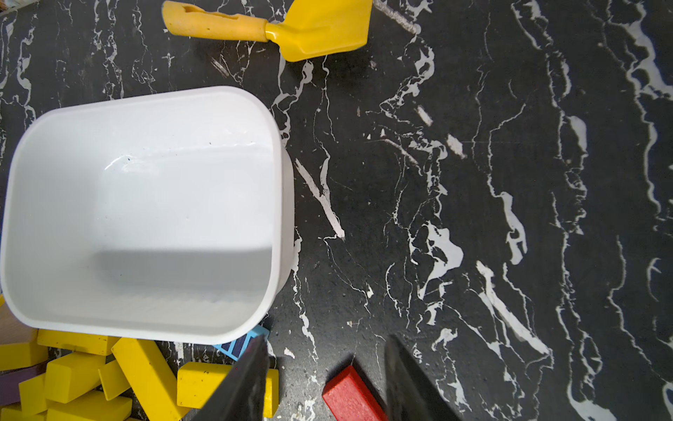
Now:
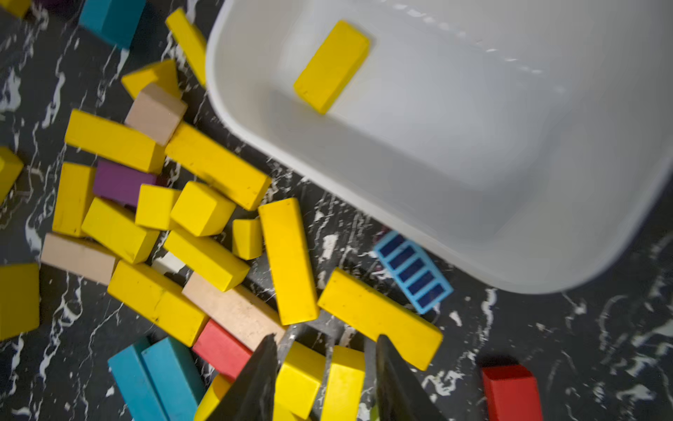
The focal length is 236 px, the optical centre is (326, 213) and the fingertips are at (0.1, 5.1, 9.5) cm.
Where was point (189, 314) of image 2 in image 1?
out of view
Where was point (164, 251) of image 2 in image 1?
out of view
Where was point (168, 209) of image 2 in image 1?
[43, 392]
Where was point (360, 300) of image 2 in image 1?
[204, 384]
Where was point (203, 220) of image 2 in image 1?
[66, 388]
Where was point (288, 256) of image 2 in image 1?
[143, 378]
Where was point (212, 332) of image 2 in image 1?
out of view
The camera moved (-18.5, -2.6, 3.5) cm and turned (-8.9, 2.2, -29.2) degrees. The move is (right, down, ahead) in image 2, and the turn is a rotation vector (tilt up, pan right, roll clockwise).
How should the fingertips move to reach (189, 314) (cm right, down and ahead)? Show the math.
Match in image 1: out of view, so can't triangulate
Depth by eye ≈ 19.4 cm
Right of the camera ≈ -11.3 cm
Down from the camera ≈ 7.8 cm
From the fingertips = (right, down, depth) - fingertips = (-11.3, 7.8, 19.4) - (0.1, 5.1, 9.5) = (-11.4, 2.7, 9.9) cm
If I closed now, would that point be between the fingertips? no
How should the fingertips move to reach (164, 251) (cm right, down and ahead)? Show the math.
Match in image 1: out of view, so can't triangulate
Depth by eye ≈ 21.5 cm
Right of the camera ≈ -14.7 cm
Down from the camera ≈ 3.3 cm
From the fingertips = (right, down, depth) - fingertips = (-14.7, 3.3, 21.5) - (0.1, 5.1, 9.5) = (-14.8, -1.8, 12.0) cm
If I closed now, would that point be between the fingertips? no
